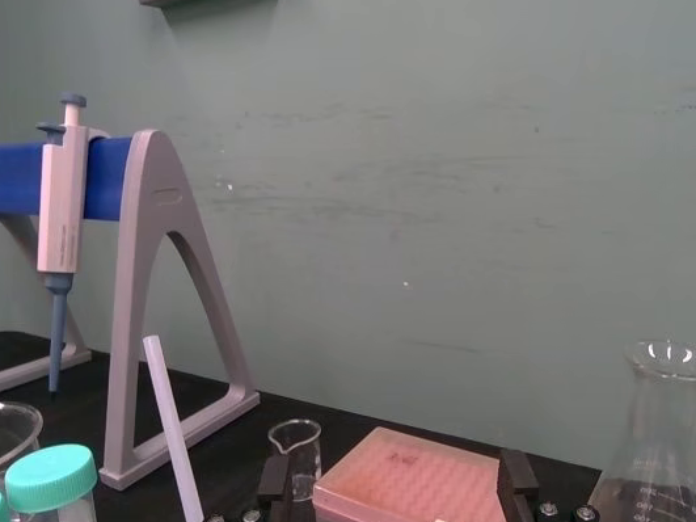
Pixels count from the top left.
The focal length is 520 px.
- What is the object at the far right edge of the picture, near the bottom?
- It is a clear glass conical flask.
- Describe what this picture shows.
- A dark lab bench against a grey-green wall holds a pipette hanging on a stand, a pink box, glassware and a container with a teal lid.
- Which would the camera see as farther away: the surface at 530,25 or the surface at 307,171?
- The surface at 307,171
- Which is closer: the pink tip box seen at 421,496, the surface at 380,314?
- The pink tip box seen at 421,496
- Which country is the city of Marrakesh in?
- Morocco
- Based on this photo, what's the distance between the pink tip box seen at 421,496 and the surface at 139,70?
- 0.890 meters
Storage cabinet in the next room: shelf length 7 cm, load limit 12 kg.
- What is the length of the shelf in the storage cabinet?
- The shelf is 7 cm long.
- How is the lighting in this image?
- Soft and somewhat dim
